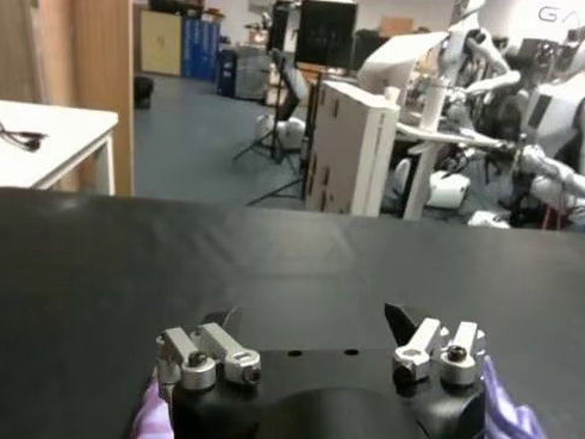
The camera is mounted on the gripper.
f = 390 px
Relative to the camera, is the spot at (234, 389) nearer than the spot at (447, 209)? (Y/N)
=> Y
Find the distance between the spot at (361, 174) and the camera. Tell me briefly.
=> Maybe 1.39 metres.
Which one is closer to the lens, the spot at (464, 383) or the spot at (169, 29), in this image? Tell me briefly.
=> The spot at (464, 383).
